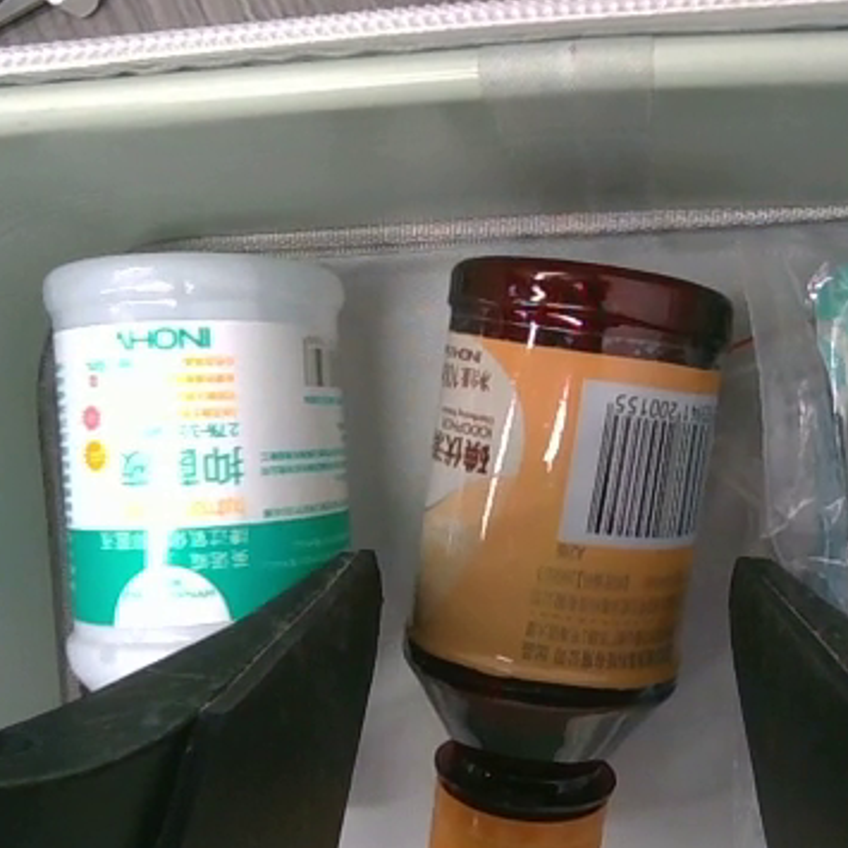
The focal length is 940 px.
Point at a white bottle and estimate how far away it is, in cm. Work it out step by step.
Location: (199, 392)
Edge pixels: (63, 475), (344, 456)
Apparent span = sqrt((344 - 63)**2 + (475 - 456)**2) = 282 px
Actual span ~ 4.1 cm
Distance from the camera = focal length * actual span / apparent span = 940 * 4.1 / 282 = 13.7 cm
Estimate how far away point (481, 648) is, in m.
0.136
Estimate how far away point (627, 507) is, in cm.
13.6
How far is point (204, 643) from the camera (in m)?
0.104
